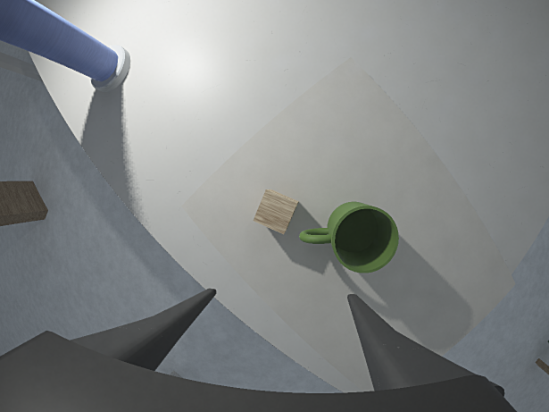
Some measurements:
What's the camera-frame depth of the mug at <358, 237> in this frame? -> 0.355 metres
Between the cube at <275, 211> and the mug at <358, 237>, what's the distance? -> 0.123 metres
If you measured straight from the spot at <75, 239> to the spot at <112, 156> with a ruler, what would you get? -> 1.451 metres
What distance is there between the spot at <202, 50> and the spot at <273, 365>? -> 1.427 metres
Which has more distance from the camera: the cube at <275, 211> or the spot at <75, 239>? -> The spot at <75, 239>
